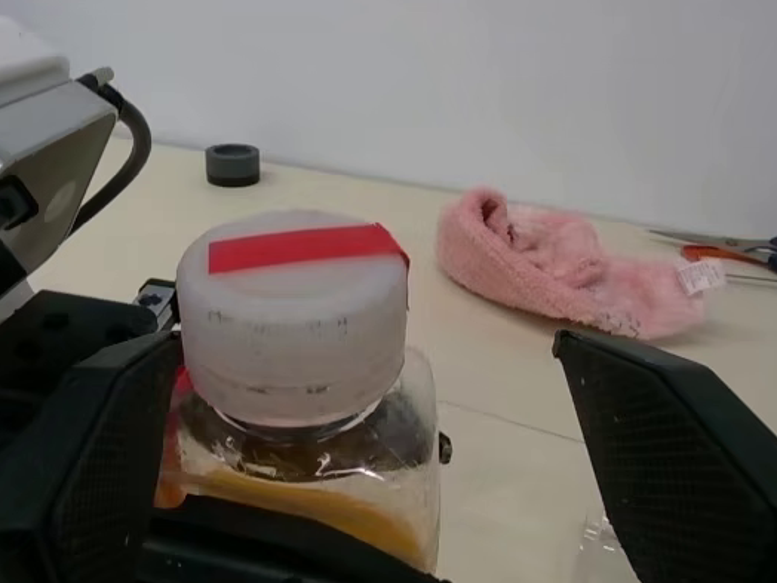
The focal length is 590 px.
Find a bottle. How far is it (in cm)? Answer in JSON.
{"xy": [306, 405], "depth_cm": 9.6}
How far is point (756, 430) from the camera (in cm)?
6.5
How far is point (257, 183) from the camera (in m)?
0.666
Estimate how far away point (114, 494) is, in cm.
7.1
